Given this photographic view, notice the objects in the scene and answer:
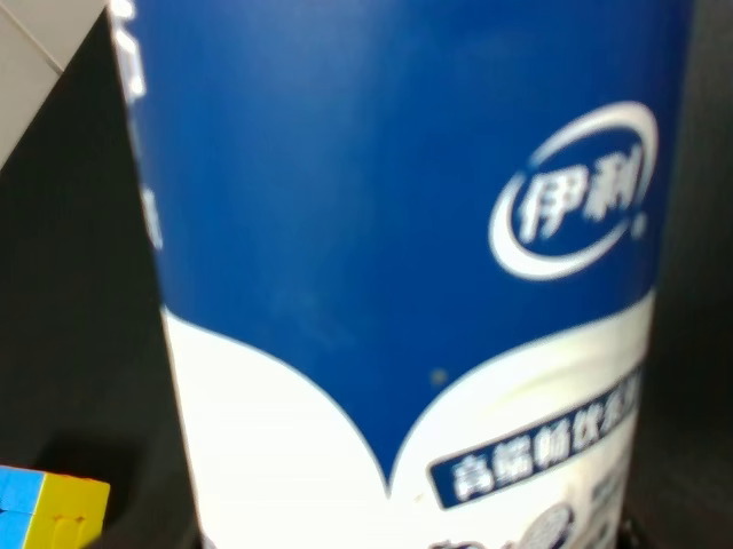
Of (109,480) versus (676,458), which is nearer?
(676,458)

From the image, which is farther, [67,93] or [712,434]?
[67,93]

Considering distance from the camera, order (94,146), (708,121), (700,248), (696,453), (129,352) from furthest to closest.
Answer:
(94,146), (129,352), (708,121), (700,248), (696,453)

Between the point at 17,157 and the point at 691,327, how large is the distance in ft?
1.450

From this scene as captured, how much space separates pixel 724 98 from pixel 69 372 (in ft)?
1.303

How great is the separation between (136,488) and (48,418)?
7.4 cm

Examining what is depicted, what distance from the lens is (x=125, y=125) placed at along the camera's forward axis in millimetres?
483

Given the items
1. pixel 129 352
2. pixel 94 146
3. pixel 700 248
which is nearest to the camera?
pixel 700 248

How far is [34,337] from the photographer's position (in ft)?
1.395

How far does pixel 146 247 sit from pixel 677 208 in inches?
12.03

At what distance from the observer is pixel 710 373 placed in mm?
324

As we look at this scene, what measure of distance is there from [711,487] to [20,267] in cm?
41.1

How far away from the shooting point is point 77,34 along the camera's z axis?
20.90 inches

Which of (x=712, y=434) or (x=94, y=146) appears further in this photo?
(x=94, y=146)

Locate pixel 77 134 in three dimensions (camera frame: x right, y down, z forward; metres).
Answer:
(-0.200, -0.095, 0.489)

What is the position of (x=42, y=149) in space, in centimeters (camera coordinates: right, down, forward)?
(-22.5, -8.5, 49.1)

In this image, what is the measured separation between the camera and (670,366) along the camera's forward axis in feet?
1.083

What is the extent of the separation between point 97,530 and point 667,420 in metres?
0.285

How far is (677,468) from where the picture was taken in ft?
1.024

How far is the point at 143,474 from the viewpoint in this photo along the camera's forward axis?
37.2 centimetres

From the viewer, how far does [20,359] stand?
0.421m

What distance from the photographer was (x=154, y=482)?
36.8 centimetres

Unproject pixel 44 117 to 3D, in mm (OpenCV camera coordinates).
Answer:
(-230, -110, 504)
